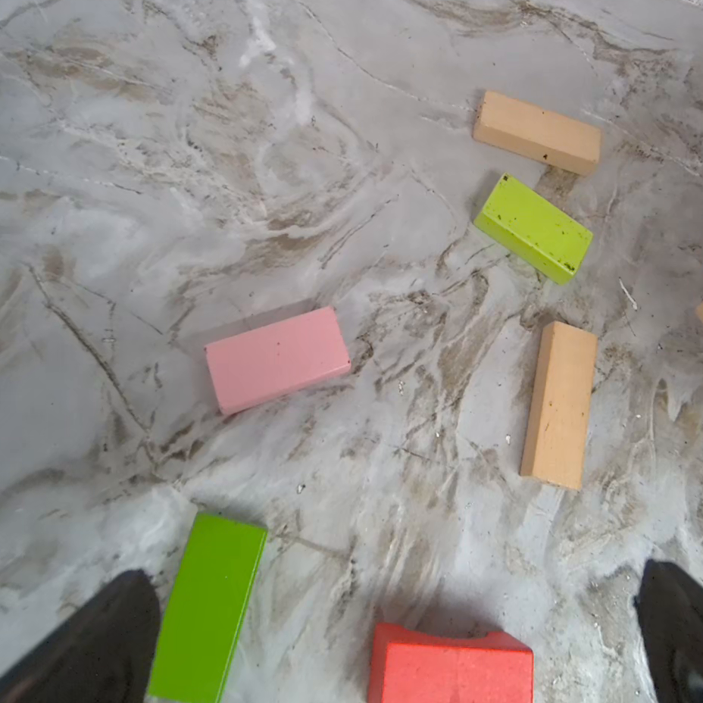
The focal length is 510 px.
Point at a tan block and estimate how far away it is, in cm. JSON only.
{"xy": [554, 454], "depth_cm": 24.6}
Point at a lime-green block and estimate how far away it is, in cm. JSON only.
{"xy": [205, 612], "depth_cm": 19.8}
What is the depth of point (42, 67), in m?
0.265
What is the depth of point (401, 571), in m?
0.231
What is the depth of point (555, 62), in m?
0.339
